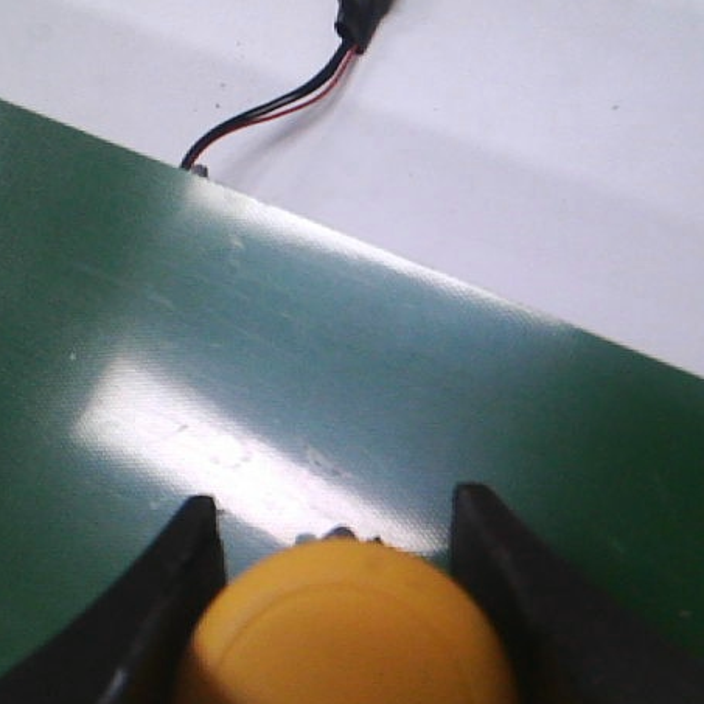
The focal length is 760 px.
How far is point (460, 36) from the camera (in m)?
0.276
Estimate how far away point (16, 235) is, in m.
0.191
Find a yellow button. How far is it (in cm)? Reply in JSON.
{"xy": [342, 636], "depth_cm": 8.4}
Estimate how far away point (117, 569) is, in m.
0.163
